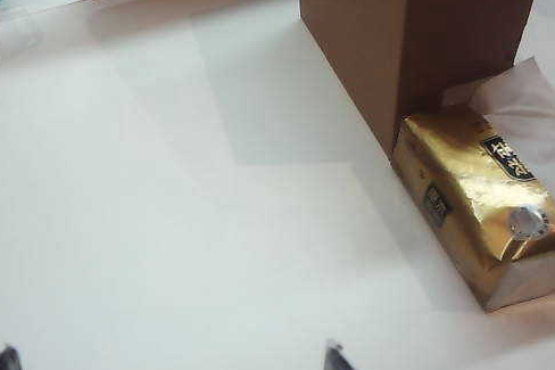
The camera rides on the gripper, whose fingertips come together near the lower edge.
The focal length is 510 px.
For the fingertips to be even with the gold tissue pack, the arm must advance 19.5 cm.
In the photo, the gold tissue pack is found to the right of the gripper.
